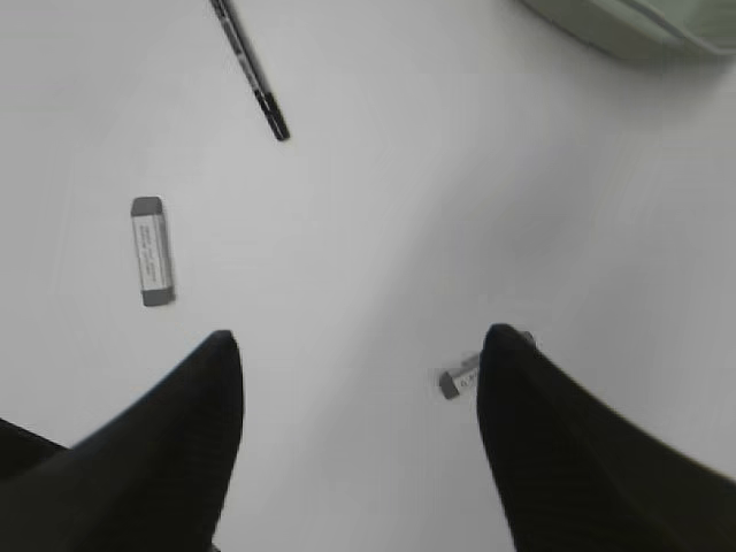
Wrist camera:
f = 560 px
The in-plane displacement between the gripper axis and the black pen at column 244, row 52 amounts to 0.063 meters to the left and 0.045 meters up.
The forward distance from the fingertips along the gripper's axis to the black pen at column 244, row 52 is 0.240 meters.
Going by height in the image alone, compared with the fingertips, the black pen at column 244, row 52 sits higher.
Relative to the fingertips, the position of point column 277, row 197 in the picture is higher.
